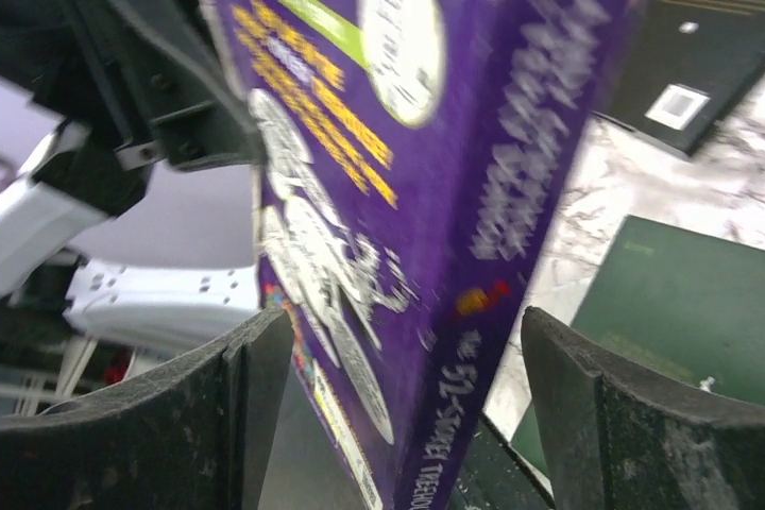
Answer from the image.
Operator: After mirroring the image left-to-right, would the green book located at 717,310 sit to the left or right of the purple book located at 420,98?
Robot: left
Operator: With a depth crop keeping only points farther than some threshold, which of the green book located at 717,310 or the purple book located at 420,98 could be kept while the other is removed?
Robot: the green book
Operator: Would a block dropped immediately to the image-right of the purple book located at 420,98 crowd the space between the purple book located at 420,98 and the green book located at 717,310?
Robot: yes
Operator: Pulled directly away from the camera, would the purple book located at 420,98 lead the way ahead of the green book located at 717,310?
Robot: no
